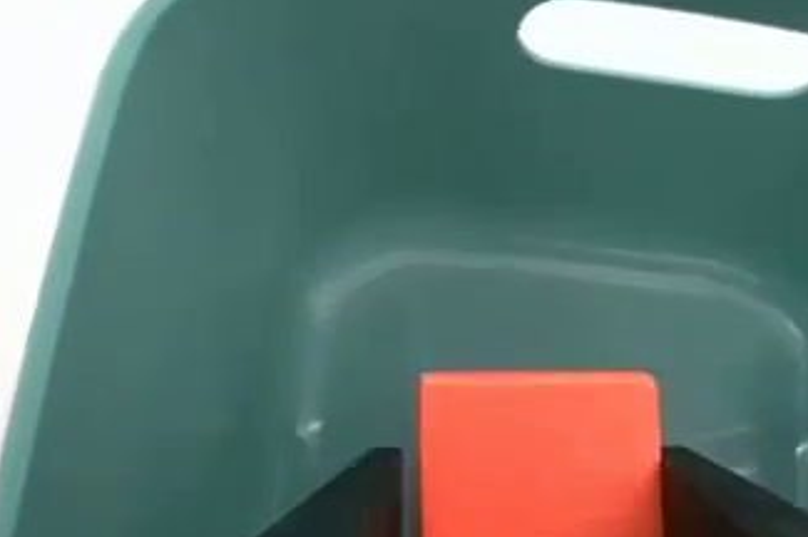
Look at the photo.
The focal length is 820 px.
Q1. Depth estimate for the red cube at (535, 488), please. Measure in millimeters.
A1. About 99 millimetres.

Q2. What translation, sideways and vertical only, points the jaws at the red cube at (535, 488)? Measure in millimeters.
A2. The move is 2 millimetres to the left and 6 millimetres up.

